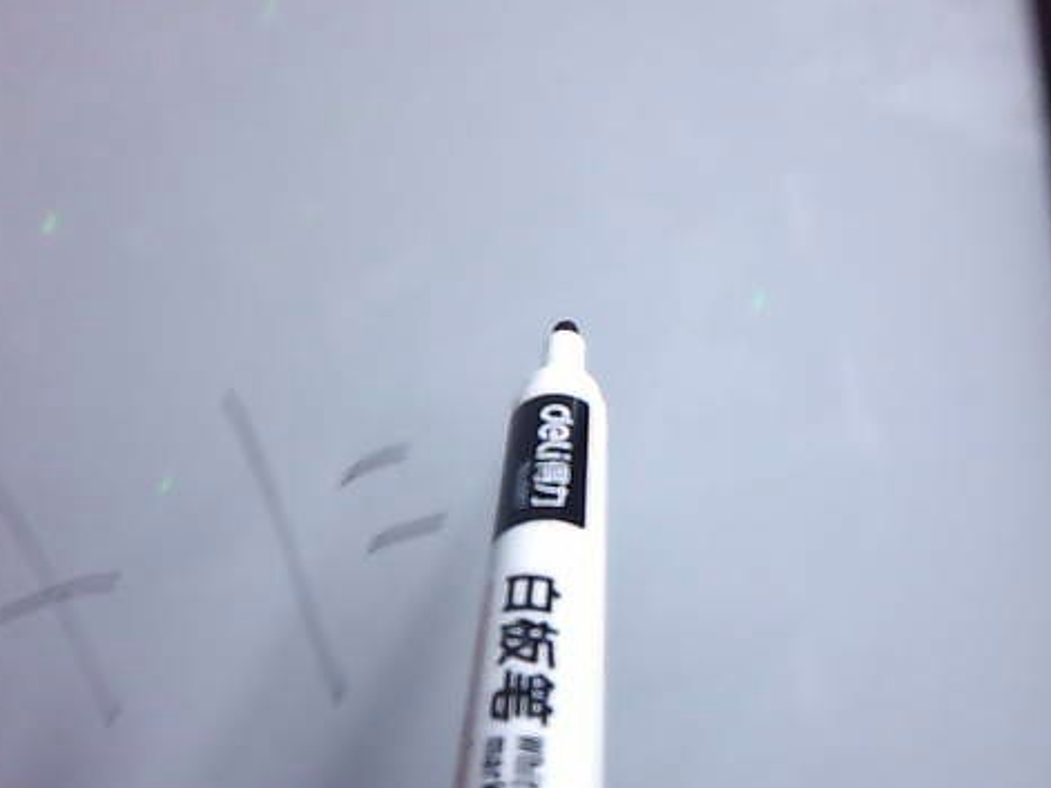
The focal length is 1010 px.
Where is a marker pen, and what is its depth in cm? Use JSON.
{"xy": [532, 668], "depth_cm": 10.6}
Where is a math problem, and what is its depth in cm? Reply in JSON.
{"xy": [286, 543], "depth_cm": 36.0}
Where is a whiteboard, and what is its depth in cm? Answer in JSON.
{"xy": [833, 175], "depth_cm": 29.1}
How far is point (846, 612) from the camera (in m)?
0.349
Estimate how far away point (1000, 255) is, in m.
0.295
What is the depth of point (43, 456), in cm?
35.6
